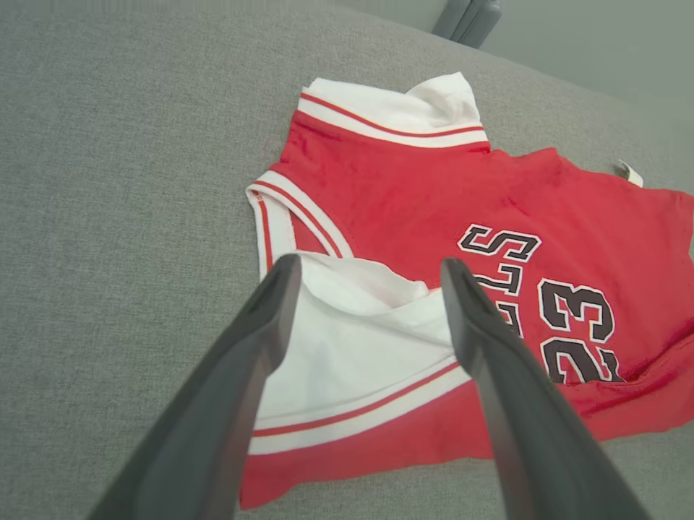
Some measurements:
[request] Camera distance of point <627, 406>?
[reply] 25.9 cm
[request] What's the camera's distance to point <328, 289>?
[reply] 21.8 cm
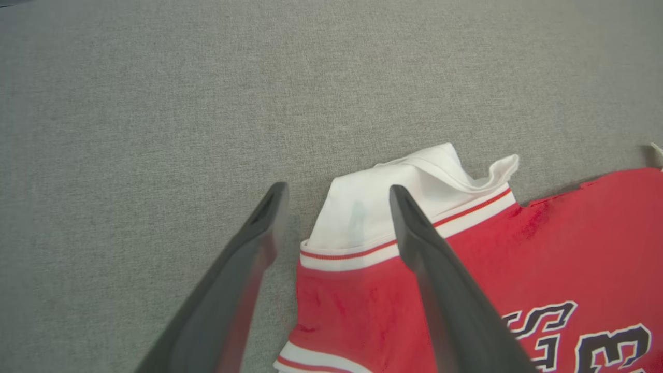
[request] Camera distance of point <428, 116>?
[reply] 20.8 cm
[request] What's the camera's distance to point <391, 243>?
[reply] 17.0 cm
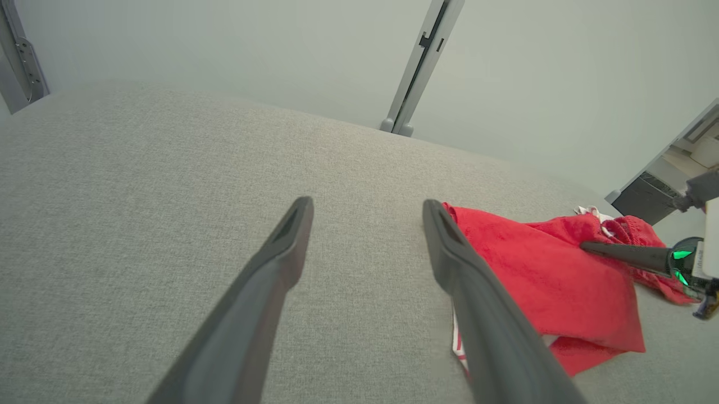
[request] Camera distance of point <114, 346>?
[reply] 17.2 cm
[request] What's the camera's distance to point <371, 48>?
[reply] 74.8 cm
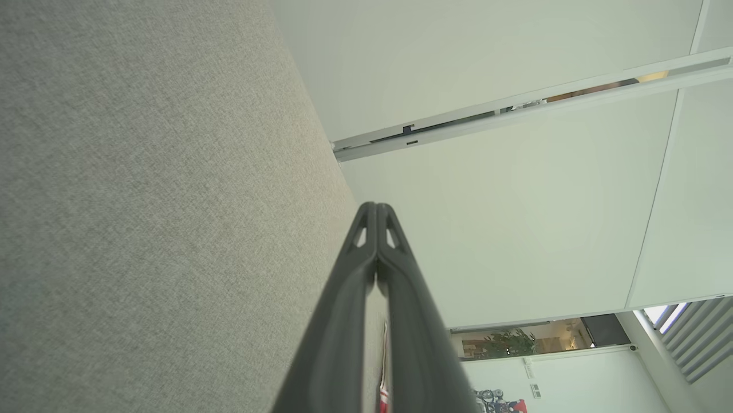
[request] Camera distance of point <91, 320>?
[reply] 13.1 cm
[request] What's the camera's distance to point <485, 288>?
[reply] 118.2 cm
